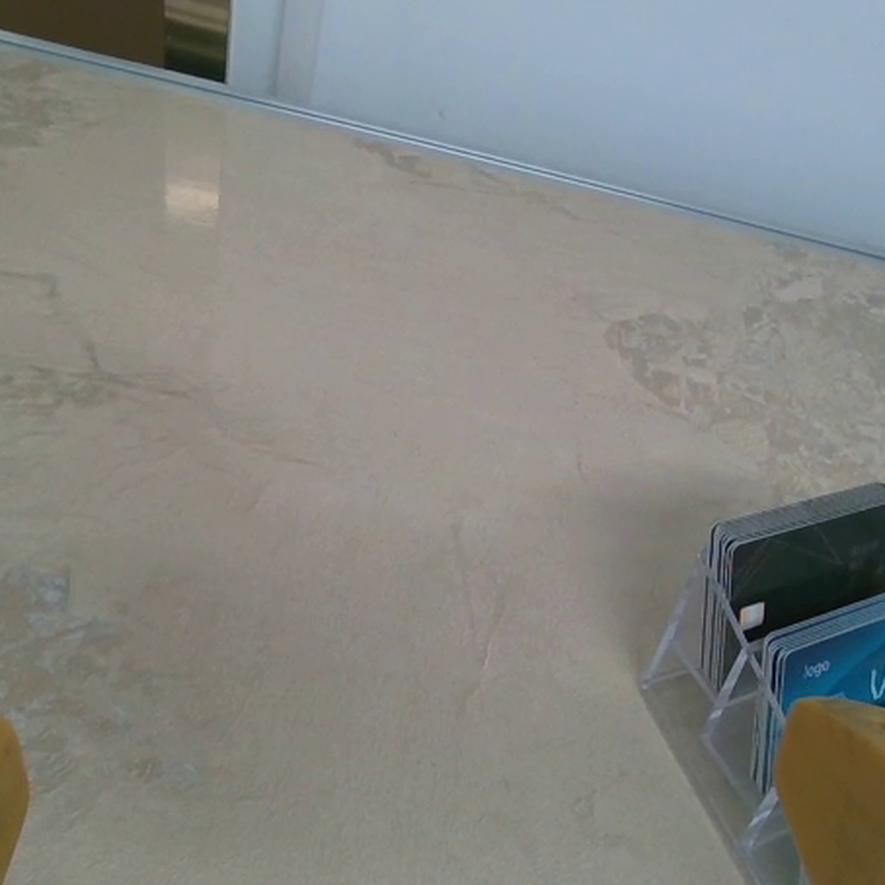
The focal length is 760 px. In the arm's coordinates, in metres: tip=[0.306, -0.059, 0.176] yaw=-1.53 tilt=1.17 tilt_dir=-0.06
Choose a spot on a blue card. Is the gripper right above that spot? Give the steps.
Blue card: at (858, 659)
Where the gripper would land: below the image
Offset right in the image ~ 0.186 m
Offset up in the image ~ 0.080 m
Image right, in the arm's axes = (cos(yaw), sin(yaw)) = (cos(-1.53), sin(-1.53)) = (0.041, -0.999)
Image up, in the arm's axes = (-sin(yaw), cos(yaw)) = (0.999, 0.041)
Move = offset right * image right + offset up * image up = 0.186 * (0.041, -0.999) + 0.080 * (0.999, 0.041) = (0.088, -0.183) m
Goal = tip + move = (0.306, -0.059) + (0.088, -0.183) = (0.394, -0.242) m
Length of the move = sqrt(0.088**2 + (-0.183)**2) = 0.203 m
Lined up (within 0.02 m)? 0.203 >= 0.02, so no
